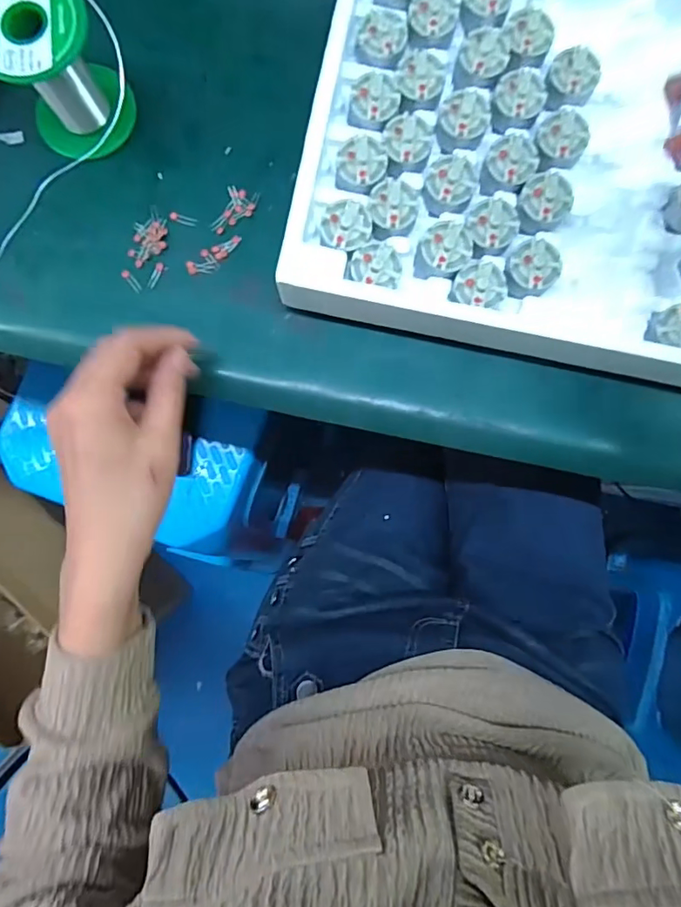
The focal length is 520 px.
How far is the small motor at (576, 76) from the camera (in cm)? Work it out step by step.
Edges: (576, 46), (576, 106)
Physical size ≈ 3.7 cm
Size in the image = 106 - 46 = 60 px
Depth = focal length × physical size / size in the image = 520 × 3.7 / 60 = 32.1 cm
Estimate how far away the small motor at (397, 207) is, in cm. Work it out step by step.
Edges: (390, 178), (390, 236)
Physical size ≈ 3.6 cm
Size in the image = 236 - 178 = 58 px
Depth = focal length × physical size / size in the image = 520 × 3.6 / 58 = 32.3 cm
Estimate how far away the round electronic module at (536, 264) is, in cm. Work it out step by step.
Edges: (533, 237), (533, 296)
Physical size ≈ 3.6 cm
Size in the image = 296 - 237 = 59 px
Depth = focal length × physical size / size in the image = 520 × 3.6 / 59 = 31.7 cm
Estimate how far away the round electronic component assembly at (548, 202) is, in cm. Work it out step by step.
Edges: (547, 170), (546, 230)
Physical size ≈ 3.7 cm
Size in the image = √((547 - 546)² + (230 - 170)²) = 60 px
Depth = focal length × physical size / size in the image = 520 × 3.7 / 60 = 32.1 cm
